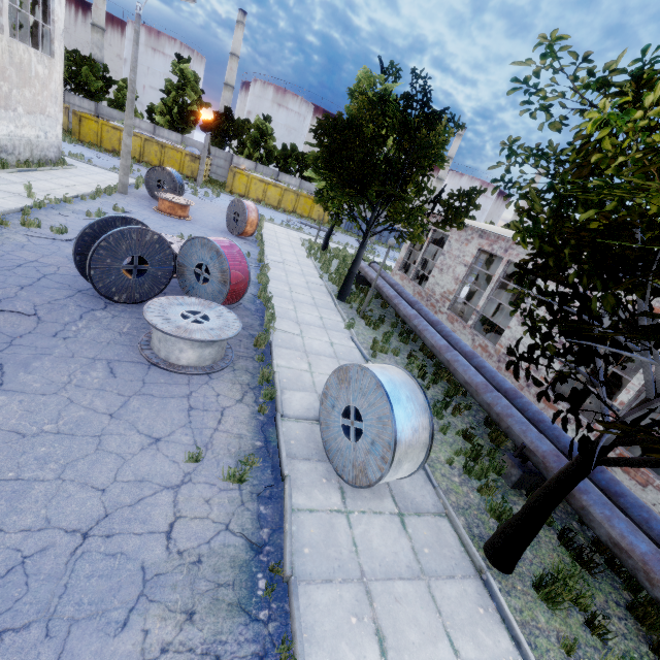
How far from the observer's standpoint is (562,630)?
4.82m

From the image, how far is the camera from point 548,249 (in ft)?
10.4

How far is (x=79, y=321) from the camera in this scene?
24.2 feet

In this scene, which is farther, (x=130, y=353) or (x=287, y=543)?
(x=130, y=353)

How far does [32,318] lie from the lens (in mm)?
6938

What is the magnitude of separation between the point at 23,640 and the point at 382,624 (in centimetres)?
368

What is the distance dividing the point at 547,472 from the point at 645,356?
3656 millimetres

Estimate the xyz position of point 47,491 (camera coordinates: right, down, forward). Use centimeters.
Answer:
(-354, 203, 414)

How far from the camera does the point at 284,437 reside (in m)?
6.34

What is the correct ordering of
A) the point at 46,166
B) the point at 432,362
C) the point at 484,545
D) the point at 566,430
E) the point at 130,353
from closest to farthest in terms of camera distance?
the point at 566,430 → the point at 484,545 → the point at 130,353 → the point at 432,362 → the point at 46,166

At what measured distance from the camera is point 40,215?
39.8 ft

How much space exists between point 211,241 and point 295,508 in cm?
708

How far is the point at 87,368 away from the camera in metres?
6.20

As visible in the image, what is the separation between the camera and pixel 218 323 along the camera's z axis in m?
7.60

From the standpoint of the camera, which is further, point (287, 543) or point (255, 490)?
point (255, 490)

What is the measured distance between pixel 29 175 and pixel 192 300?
15.3 meters

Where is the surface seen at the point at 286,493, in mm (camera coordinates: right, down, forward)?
(-681, 2540, 5129)

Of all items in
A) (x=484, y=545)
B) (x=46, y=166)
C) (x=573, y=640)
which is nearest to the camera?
(x=573, y=640)

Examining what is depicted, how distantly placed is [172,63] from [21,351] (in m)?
44.6

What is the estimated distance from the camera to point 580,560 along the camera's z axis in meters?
6.00

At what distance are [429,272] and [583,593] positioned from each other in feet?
63.2

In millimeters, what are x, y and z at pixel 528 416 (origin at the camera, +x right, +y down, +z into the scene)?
(5029, 2181, 8359)

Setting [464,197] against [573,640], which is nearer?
[573,640]
